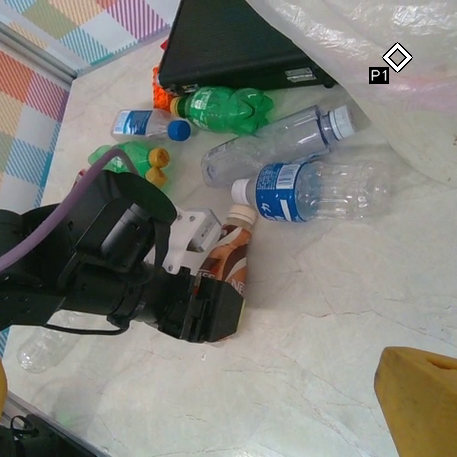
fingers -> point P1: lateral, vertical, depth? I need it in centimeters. Point P1 is 9.0 cm right, 6.9 cm up and 10.8 cm forward.
